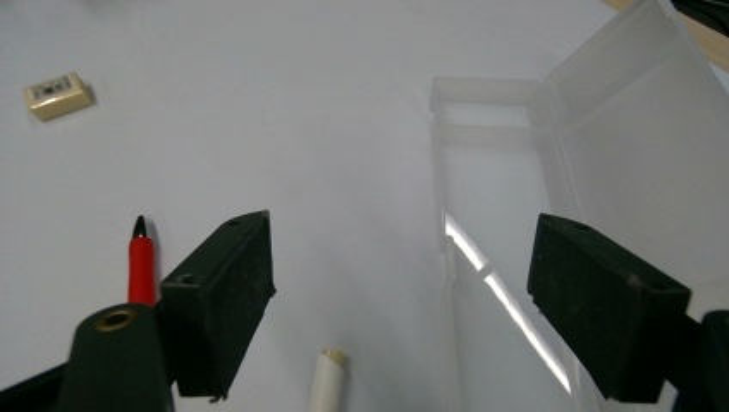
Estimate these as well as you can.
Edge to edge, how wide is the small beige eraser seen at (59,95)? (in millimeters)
24 mm

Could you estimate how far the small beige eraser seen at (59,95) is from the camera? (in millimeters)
243 mm

